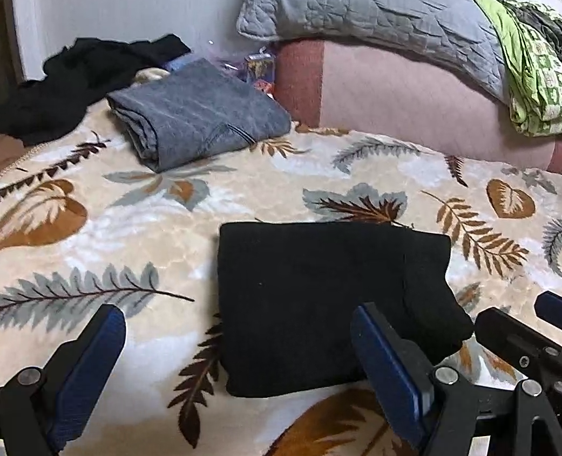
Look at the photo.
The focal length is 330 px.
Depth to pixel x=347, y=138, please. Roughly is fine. about 58 cm
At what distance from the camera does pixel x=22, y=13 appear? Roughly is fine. about 64 cm
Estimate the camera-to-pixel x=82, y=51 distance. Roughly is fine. about 52 cm
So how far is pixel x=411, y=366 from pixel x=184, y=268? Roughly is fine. about 25 cm
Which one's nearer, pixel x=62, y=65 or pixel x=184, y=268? pixel x=184, y=268
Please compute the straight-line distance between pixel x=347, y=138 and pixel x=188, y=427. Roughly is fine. about 52 cm
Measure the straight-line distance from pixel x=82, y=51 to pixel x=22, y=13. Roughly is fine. about 53 cm
